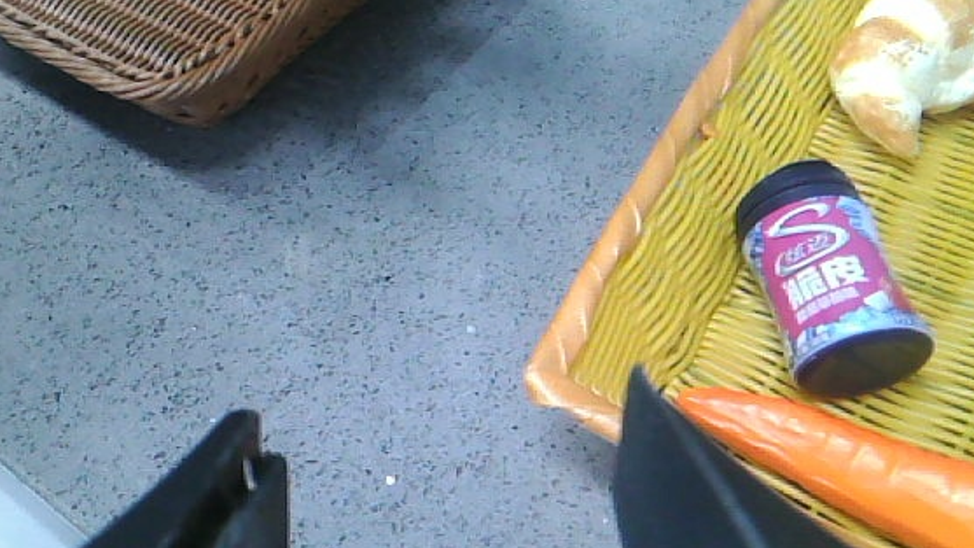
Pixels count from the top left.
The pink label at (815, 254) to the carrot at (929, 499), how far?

9 centimeters.

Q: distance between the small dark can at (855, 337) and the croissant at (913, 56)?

16 centimeters.

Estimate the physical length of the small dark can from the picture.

9 centimeters.

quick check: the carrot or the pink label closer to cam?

The carrot.

